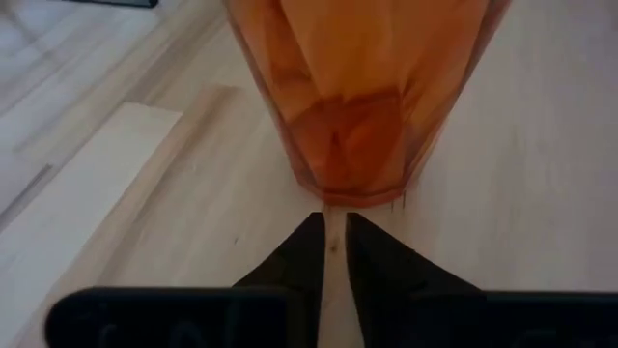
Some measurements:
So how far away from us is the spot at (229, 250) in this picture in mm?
It's 124 mm away.
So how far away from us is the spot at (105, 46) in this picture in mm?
It's 219 mm away.
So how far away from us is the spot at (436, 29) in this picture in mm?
It's 62 mm away.
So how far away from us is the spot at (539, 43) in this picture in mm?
It's 176 mm away.
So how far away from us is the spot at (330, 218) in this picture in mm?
It's 127 mm away.
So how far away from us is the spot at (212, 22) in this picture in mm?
It's 223 mm away.
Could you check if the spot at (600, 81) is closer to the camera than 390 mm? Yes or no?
Yes.
